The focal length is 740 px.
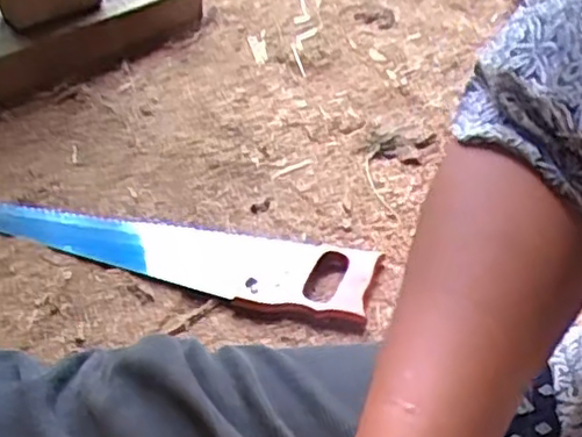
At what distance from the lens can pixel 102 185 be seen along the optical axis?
2.835 ft

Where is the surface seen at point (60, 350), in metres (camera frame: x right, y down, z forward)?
(-0.223, 0.128, 0.717)

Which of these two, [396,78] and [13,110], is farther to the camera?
[396,78]

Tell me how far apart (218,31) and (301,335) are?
554 millimetres

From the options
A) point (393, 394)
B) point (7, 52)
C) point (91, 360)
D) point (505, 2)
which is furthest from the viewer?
point (505, 2)

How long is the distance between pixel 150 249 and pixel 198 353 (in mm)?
339

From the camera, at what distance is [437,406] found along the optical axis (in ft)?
0.972

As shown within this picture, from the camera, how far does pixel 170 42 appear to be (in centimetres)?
108.1

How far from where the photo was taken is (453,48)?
1.120 metres

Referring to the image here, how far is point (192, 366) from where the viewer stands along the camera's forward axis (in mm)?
461

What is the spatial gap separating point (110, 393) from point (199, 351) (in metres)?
0.061

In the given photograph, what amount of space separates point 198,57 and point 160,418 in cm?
70.9

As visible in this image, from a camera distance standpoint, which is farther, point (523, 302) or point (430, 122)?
point (430, 122)

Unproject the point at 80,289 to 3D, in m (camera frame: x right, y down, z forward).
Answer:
(-0.218, 0.074, 0.768)

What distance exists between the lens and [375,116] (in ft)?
3.255

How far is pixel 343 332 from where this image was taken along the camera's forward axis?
74.8 cm

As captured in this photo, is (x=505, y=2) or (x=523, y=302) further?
(x=505, y=2)

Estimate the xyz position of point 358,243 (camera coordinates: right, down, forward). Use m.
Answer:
(0.075, 0.028, 0.829)

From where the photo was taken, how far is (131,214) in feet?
2.745

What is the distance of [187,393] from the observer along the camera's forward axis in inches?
17.37

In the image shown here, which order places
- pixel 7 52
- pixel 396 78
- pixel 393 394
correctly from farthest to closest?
pixel 396 78 > pixel 7 52 > pixel 393 394

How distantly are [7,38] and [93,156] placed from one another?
20.7 centimetres

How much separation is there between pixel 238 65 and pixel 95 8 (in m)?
0.206
